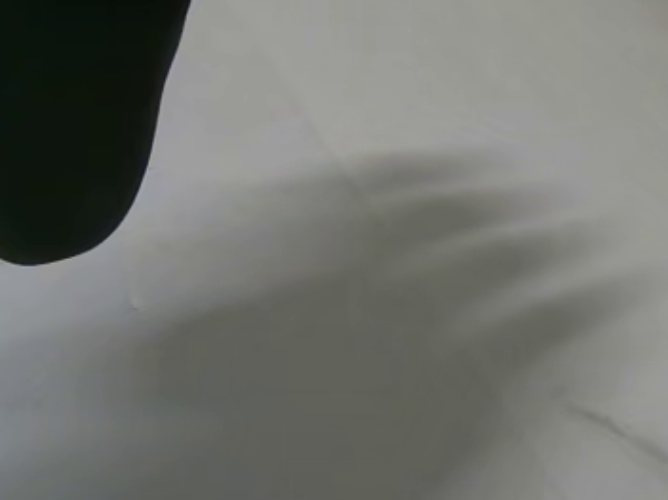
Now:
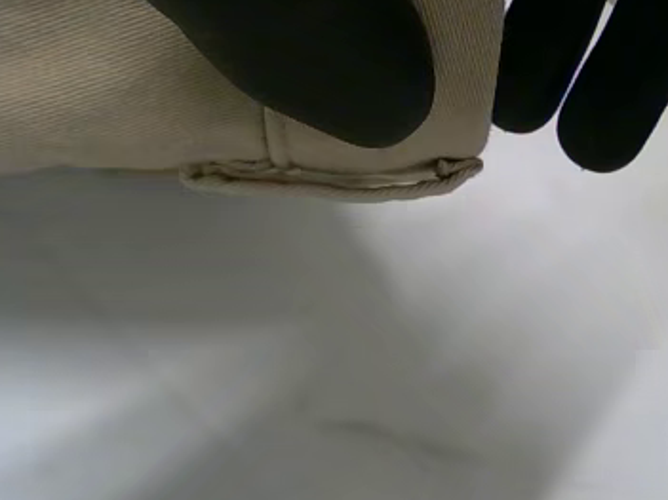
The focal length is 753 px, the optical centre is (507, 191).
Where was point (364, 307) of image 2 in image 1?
[599, 319]
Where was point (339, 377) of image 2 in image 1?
[584, 373]
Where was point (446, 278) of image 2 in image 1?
[659, 309]
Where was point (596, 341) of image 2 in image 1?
out of view
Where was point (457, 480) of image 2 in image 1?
out of view
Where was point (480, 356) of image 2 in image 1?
out of view
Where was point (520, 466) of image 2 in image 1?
out of view
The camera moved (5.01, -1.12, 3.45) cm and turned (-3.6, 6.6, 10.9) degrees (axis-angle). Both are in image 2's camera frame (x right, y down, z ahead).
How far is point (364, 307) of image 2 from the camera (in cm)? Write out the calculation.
In image 1: (599, 319)
Lens distortion: small
Without the rotation = (599, 319) rotated by (3.6, -6.6, -10.9) degrees = (530, 259)
Disparity in x = 530 - 364 = 166 px
Pixels from centre = 530 - 507 = 23 px
Depth = (focal length * move right - pixels from centre * move ahead) / disparity = (753 * 5.01 - 23 * 3.45) / 166 = (3772.53 - 79.35) / 166 = 3693.18 / 166 = 22.2 cm
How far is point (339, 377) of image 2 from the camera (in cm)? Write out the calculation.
In image 1: (584, 373)
Lens distortion: small
Without the rotation = (584, 373) rotated by (3.6, -6.6, -10.9) degrees = (525, 313)
Disparity in x = 525 - 339 = 186 px
Pixels from centre = 525 - 507 = 18 px
Depth = (focal length * move right - pixels from centre * move ahead) / disparity = (753 * 5.01 - 18 * 3.45) / 186 = (3772.53 - 62.1) / 186 = 3710.43 / 186 = 19.9 cm
